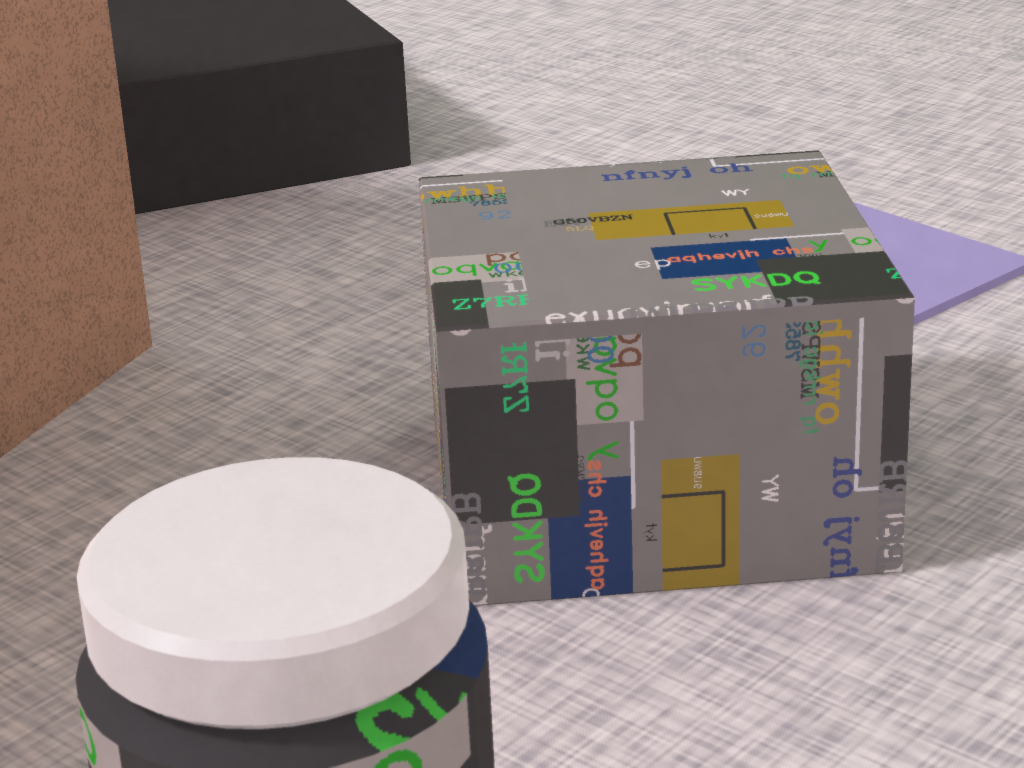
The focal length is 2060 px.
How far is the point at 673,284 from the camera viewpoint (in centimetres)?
48.0

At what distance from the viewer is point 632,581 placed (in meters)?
0.496

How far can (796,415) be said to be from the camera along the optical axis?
1.575 ft

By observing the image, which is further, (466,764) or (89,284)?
(89,284)

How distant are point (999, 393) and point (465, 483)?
0.185 meters

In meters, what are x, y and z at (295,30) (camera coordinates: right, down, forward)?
(-0.082, -0.133, 0.775)

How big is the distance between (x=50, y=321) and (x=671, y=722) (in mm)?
236

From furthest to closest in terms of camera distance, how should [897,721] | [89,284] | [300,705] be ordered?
[89,284] > [897,721] > [300,705]

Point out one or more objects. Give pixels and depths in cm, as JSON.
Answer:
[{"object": "jar", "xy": [283, 625], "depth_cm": 29.4}]

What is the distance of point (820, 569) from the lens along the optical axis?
1.636 feet

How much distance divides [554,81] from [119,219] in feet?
0.971

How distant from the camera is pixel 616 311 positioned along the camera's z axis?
46.7 centimetres

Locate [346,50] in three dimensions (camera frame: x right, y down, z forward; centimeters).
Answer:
(-6.0, -12.2, 75.1)

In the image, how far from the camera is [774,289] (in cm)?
47.5

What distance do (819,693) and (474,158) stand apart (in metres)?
0.371

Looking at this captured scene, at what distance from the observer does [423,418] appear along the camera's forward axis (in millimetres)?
588

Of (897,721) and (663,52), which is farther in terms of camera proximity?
(663,52)

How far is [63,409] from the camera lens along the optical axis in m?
0.602
